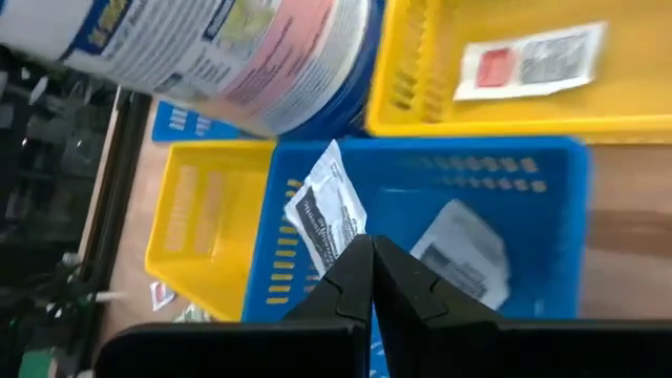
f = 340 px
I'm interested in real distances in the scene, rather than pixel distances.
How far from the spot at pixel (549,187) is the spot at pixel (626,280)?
4.7 cm

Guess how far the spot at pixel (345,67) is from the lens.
15.7 cm

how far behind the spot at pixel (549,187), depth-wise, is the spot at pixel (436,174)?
2.7 cm

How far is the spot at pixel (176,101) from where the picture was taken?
15.8 cm

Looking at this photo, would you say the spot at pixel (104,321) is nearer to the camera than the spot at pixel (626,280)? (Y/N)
N

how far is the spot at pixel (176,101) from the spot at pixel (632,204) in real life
20.4 cm

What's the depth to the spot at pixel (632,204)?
13.9 cm

